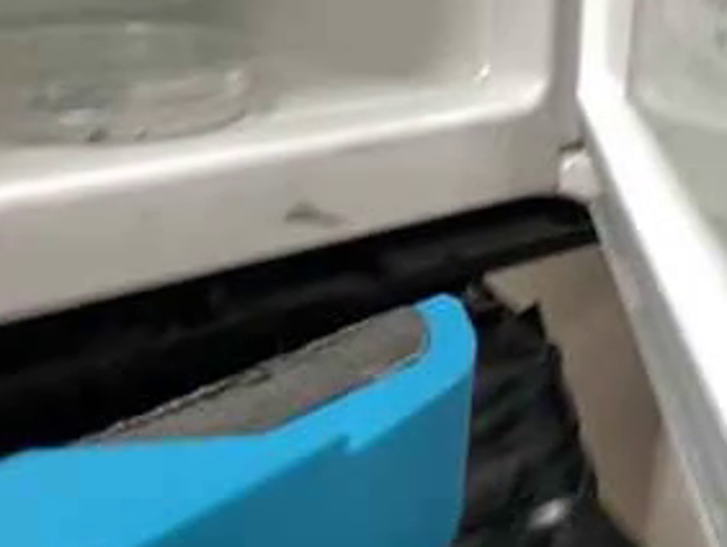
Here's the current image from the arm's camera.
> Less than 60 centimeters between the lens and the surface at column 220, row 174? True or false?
true
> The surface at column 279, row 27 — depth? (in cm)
49.8 centimeters
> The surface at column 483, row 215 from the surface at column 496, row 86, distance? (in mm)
46 millimeters
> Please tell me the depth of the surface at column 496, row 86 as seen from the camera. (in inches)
15.8 inches
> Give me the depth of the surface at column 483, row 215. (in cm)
40.1 centimeters
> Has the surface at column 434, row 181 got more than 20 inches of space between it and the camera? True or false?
false
